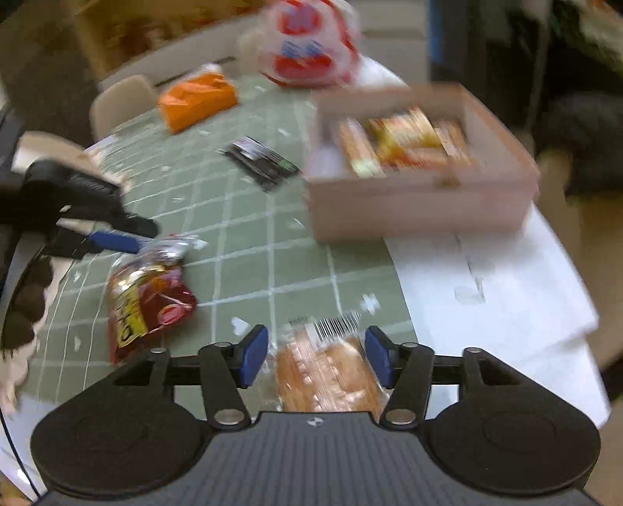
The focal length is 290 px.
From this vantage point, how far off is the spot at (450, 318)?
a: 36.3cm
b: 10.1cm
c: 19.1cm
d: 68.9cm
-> c
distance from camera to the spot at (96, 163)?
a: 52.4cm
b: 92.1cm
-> a
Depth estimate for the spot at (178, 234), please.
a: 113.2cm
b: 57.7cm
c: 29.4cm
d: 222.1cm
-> c
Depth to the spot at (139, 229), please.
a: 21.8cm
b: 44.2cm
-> a
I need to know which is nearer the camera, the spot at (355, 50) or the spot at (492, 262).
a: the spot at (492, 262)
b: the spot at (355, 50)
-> a
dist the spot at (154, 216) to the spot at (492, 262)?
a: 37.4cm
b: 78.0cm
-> a
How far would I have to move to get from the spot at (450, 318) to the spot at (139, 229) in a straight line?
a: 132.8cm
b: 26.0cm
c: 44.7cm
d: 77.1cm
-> b
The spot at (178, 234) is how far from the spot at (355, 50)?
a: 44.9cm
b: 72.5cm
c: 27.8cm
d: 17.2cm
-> a
